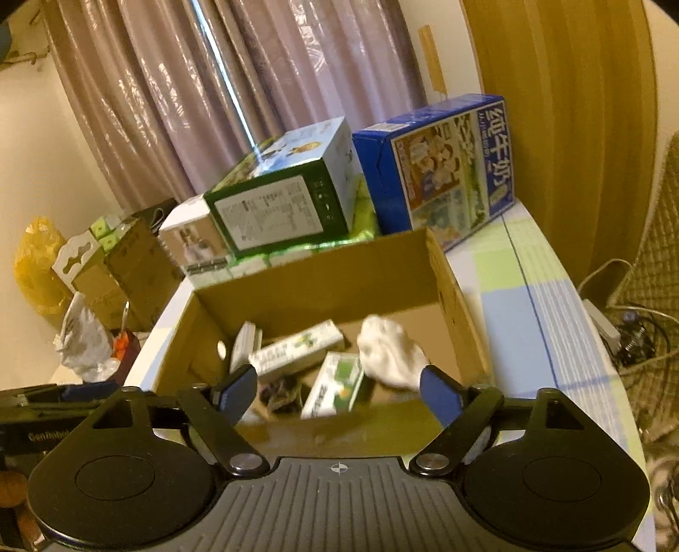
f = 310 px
distance from camera to the spot at (354, 283) = 418 mm
measured distance the spot at (333, 475) to the spot at (354, 283) = 369 mm
depth reading for the spot at (483, 74) = 445 mm
camera-to-spot at (381, 481) distance = 52 mm
the spot at (592, 204) range from camera = 573 mm
depth reading for the spot at (268, 401) = 379 mm
